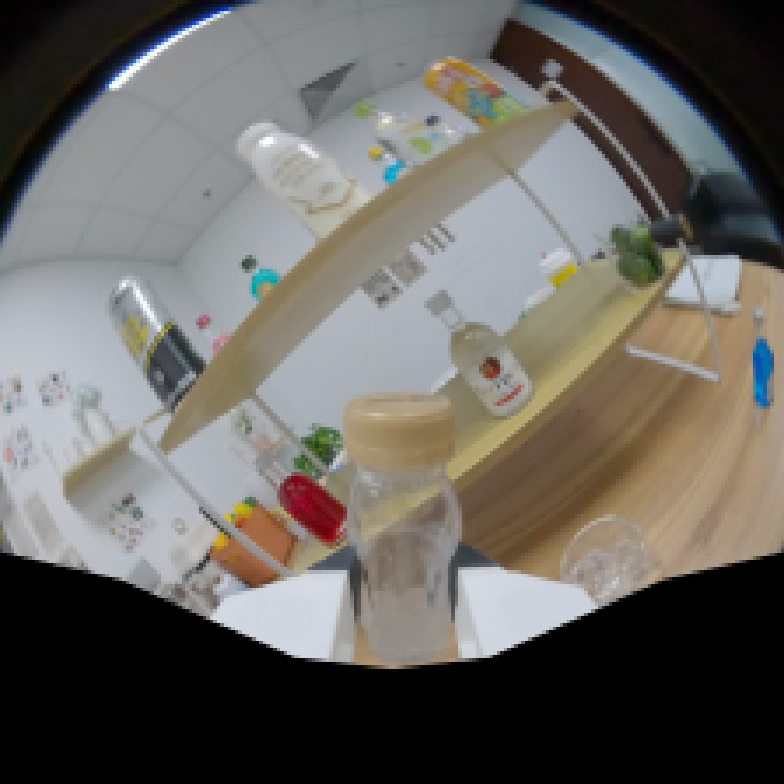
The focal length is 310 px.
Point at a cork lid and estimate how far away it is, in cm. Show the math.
Pixel: (390, 432)
Edges: (344, 430), (453, 430)
Span in pixels = 453 - 344 = 109 px
True span ≈ 3.1 cm
Depth = focal length · true span / span in pixels = 310 · 3.1 / 109 = 8.8 cm
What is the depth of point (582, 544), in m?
0.17
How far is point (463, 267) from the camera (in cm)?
187.6
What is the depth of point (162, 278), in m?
1.60
